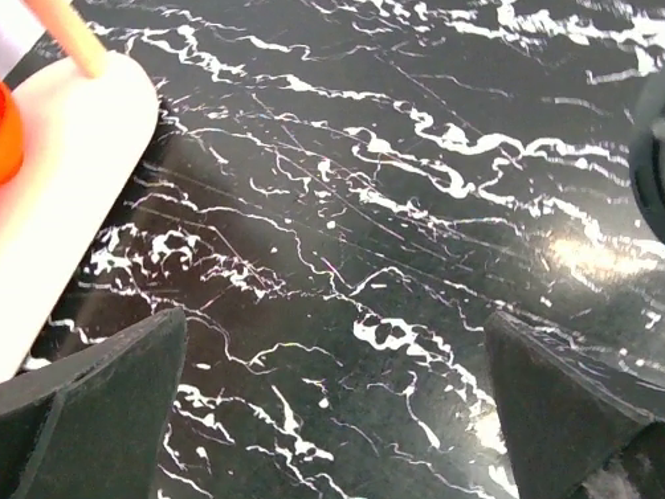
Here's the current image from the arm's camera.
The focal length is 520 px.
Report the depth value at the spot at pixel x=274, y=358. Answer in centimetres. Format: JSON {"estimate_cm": 37}
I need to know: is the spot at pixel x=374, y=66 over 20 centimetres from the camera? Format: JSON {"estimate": true}
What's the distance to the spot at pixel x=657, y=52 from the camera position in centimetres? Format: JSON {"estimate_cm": 41}
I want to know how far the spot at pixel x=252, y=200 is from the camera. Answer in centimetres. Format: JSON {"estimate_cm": 43}
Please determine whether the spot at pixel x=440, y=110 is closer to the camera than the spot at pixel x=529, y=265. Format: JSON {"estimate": false}
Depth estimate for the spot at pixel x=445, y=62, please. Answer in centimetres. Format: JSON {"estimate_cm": 45}
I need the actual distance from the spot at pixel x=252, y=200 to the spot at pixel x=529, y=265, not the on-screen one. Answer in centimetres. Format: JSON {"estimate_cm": 22}
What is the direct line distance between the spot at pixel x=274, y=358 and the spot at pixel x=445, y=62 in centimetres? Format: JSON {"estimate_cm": 29}
